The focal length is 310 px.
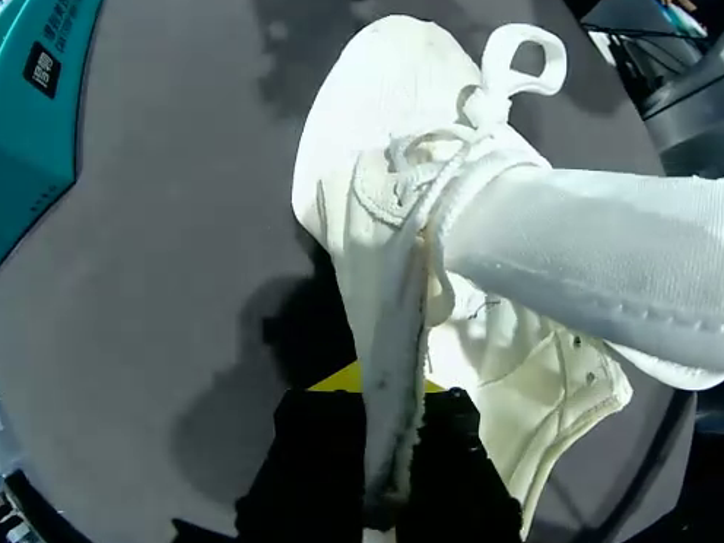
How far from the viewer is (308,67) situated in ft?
0.67

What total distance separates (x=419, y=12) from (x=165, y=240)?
0.965ft

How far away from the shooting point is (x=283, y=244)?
0.20 metres

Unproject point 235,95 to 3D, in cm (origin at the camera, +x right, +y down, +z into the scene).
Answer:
(-10.2, -13.4, 19.9)

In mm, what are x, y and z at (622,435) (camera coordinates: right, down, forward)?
(282, 195, 215)

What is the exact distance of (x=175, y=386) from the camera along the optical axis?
0.19 m

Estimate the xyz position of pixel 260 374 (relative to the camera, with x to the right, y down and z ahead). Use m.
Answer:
(-0.070, 0.071, 0.197)

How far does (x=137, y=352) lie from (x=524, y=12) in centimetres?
50.5

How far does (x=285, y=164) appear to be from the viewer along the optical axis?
7.90 inches

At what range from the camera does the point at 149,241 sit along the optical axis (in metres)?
0.19

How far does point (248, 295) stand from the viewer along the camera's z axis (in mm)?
198

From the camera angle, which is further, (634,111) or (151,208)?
(634,111)

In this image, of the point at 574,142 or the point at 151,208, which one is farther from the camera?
the point at 574,142

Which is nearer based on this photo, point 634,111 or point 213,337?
point 213,337

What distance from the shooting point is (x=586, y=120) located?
0.22m

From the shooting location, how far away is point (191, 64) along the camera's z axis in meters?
0.20

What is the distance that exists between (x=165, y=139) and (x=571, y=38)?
0.44m

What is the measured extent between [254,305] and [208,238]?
0.06 metres

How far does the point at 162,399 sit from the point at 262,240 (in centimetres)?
15.2

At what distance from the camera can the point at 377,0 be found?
0.682 feet

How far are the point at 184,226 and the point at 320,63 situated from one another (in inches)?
6.38
